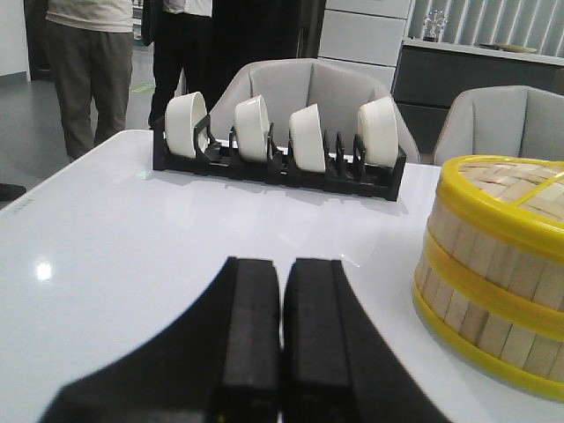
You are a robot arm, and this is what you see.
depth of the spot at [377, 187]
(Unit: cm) 69.7
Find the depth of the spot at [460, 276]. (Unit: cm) 37.8
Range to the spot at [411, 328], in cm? 41.3
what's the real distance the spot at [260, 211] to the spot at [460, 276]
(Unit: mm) 301
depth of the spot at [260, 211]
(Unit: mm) 610
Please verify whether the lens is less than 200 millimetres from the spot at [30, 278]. Nope
